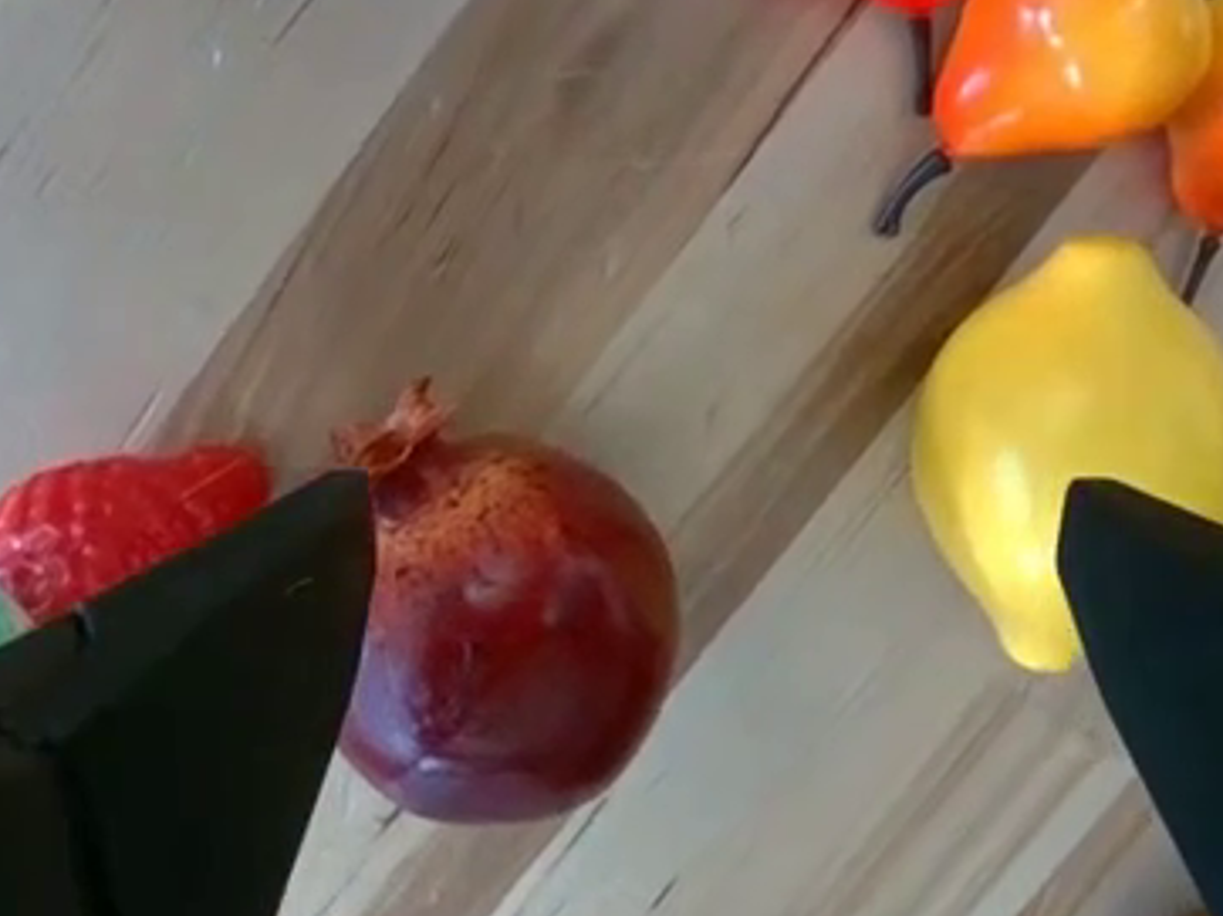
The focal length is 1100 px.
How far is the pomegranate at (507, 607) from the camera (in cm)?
13.0
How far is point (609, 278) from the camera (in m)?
0.156
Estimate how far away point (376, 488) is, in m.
0.134
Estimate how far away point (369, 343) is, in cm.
15.1
